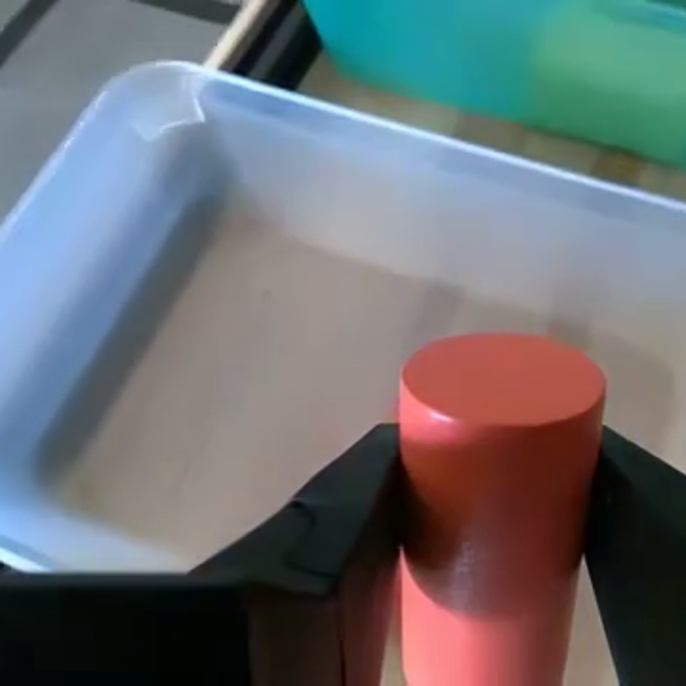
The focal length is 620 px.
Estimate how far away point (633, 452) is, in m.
0.091
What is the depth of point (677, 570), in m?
0.066
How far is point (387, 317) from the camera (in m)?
0.206
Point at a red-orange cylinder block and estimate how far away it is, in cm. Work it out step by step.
Position in the image: (500, 406)
Endpoints: (408, 509), (585, 509)
Span in pixels = 585 - 408 = 177 px
True span ≈ 2.5 cm
Depth = focal length * true span / span in pixels = 620 * 2.5 / 177 = 8.8 cm
